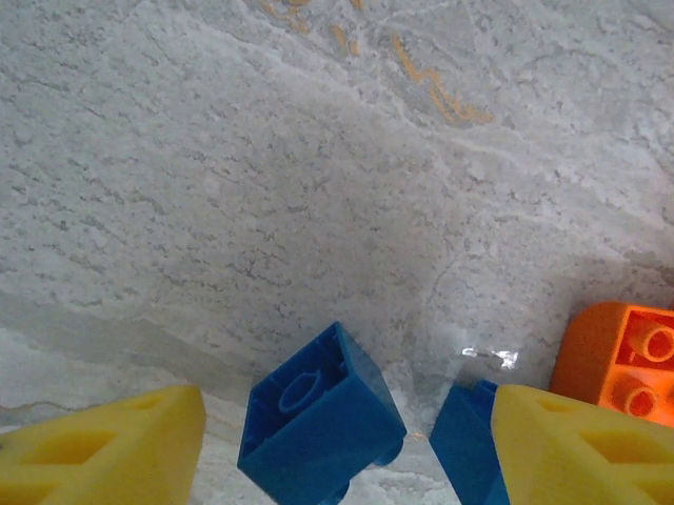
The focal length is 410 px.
the tipped blue brick at [321, 416] camera depth: 3.3 in
the red-orange brick at [627, 363] depth from viewpoint: 4.2 in
the red-orange brick at [627, 363] left/right of gripper: right
